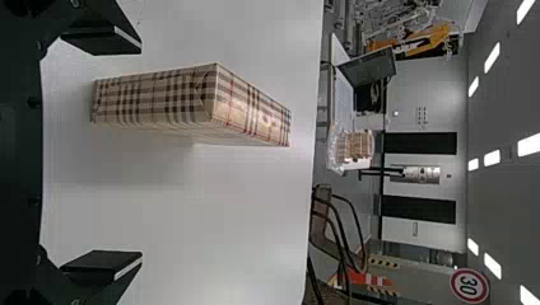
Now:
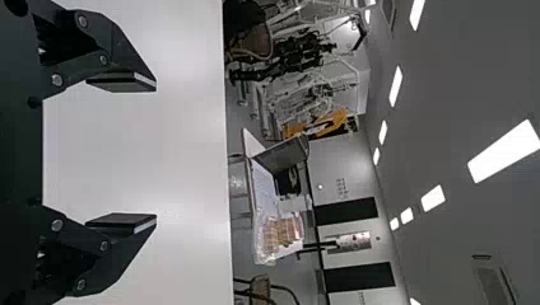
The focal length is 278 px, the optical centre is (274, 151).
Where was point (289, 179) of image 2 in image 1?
[370, 95]
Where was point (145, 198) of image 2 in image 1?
[254, 76]
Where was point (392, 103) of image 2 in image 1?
[519, 19]
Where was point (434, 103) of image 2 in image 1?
out of view
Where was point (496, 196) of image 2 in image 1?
out of view
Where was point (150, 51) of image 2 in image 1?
out of view
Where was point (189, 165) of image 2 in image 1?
[287, 55]
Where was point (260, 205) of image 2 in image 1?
[338, 115]
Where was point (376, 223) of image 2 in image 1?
[451, 160]
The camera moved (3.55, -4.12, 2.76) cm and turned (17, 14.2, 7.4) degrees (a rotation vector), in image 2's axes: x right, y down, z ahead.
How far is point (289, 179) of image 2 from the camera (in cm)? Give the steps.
Match in image 1: (370, 95)
Lens distortion: small
With the camera's turn undone = (370, 95) rotated by (-17, -14.2, -7.4) degrees = (294, 172)
Parallax in y = 172 − 179 = -7 px, too small to triangulate
Depth by eye ≈ 174.3 cm
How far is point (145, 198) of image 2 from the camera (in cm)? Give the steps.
Match in image 1: (254, 76)
Lens distortion: small
With the camera's turn undone = (254, 76) rotated by (-17, -14.2, -7.4) degrees = (179, 167)
Parallax in x = 179 − 145 = 34 px
Pixels from centre = 179 − 274 = -95 px
Depth = (focal length × move right − pixels from centre × move ahead) ÷ parallax = (278 × 3.55 − (-95) × 2.76) ÷ 34 = (986.9 − (-262.2)) ÷ 34 = 1249.1 ÷ 34 = 36.7 cm
